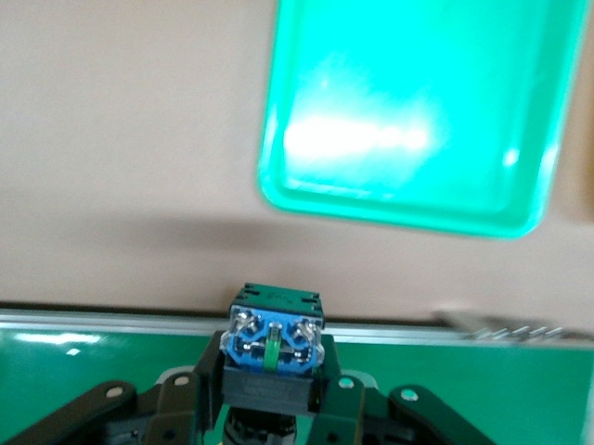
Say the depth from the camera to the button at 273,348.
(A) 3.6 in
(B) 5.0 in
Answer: (B) 5.0 in
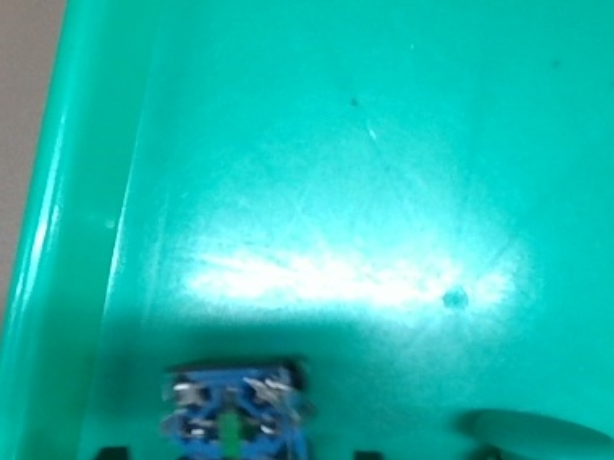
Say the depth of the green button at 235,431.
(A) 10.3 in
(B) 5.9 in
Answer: (B) 5.9 in
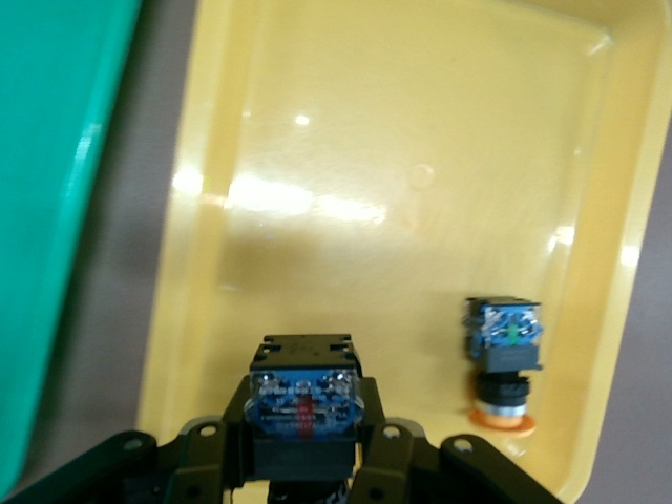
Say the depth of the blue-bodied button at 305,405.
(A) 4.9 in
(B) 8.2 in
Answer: (A) 4.9 in
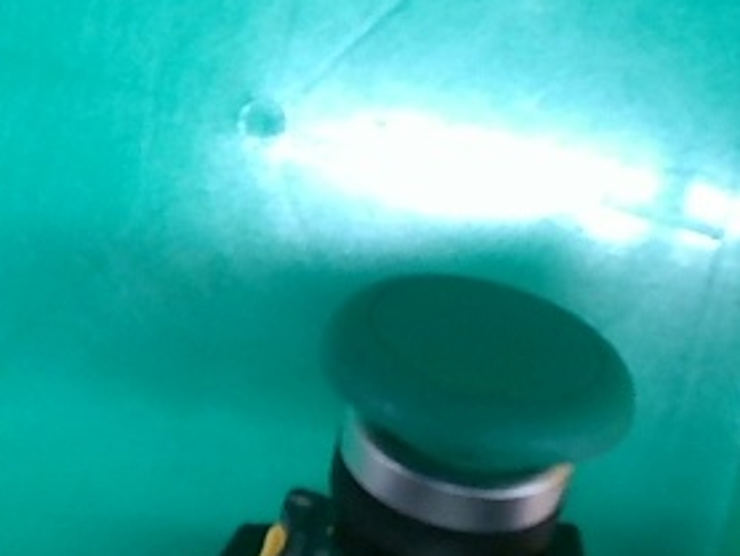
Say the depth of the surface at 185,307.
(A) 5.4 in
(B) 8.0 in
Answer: (B) 8.0 in
